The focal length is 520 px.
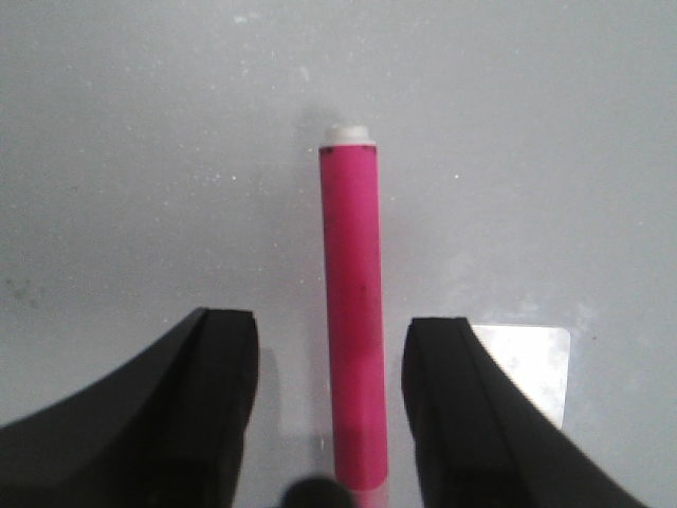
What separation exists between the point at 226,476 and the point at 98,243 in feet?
0.29

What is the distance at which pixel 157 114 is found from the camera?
0.474 feet

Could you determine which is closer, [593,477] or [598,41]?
[593,477]

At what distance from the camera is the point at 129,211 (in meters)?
0.14

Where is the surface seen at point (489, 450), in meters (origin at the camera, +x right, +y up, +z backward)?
(0.022, -0.032, -0.076)

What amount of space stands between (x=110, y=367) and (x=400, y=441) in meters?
0.09

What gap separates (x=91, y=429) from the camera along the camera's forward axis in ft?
0.23

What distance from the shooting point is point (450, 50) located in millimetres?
149

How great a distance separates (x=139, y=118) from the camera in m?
0.14

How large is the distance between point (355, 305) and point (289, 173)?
0.138 ft

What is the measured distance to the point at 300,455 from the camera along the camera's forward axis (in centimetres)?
15.4

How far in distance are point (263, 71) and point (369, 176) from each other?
0.04 m

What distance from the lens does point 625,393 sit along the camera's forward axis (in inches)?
6.26

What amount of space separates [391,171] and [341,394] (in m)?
0.06

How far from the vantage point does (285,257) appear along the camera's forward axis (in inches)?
5.89

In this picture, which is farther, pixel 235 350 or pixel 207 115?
pixel 207 115

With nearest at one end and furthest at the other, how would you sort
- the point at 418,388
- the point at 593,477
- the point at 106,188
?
the point at 593,477 < the point at 418,388 < the point at 106,188

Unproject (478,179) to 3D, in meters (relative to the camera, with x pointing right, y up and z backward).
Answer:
(0.041, 0.015, -0.152)

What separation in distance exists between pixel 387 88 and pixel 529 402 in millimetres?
94

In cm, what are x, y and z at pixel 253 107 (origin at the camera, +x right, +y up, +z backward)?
(-2.4, 3.5, -14.6)

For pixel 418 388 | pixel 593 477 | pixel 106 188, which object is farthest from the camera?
pixel 106 188

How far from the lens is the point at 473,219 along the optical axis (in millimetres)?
152
